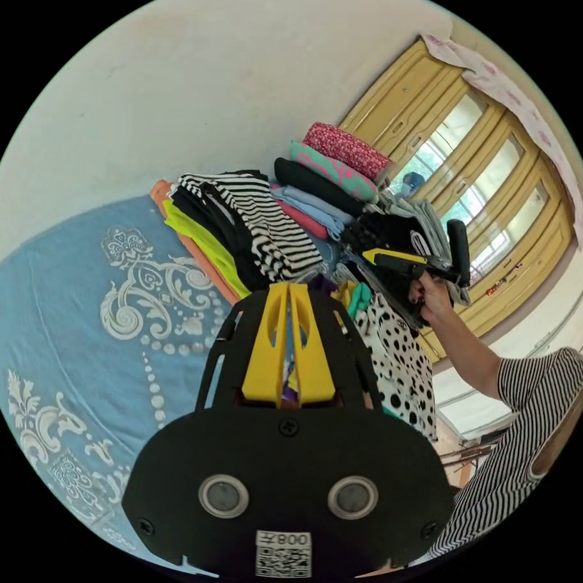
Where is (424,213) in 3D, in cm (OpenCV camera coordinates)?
(39.3, -23.1, 41.8)

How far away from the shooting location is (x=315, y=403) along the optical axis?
2.42 inches

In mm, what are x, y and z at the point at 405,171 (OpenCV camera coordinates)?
(668, -696, 786)

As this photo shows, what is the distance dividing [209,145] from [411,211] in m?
0.63

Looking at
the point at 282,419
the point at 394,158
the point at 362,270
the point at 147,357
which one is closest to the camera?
the point at 282,419

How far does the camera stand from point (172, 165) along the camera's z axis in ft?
1.16

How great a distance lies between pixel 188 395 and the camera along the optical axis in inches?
7.91

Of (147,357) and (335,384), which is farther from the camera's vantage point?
(147,357)

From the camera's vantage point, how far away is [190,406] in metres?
0.19

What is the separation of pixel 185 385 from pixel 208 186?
0.33 m

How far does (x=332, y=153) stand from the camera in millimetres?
546

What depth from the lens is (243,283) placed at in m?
0.28

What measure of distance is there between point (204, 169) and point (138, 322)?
0.50 m

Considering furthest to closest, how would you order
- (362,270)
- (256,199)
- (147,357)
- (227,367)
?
(362,270) > (256,199) > (147,357) > (227,367)

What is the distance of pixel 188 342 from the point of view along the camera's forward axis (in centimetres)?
24.3

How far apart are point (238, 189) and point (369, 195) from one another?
46.1 centimetres

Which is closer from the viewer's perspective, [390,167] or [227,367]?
[227,367]

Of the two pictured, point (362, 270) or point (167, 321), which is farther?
point (362, 270)

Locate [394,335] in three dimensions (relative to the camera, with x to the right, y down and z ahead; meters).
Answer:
(0.230, 0.099, 0.359)

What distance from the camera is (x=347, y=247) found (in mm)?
601

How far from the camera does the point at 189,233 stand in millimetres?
282

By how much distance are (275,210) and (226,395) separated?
0.47m

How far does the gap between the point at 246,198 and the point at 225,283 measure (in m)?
0.22
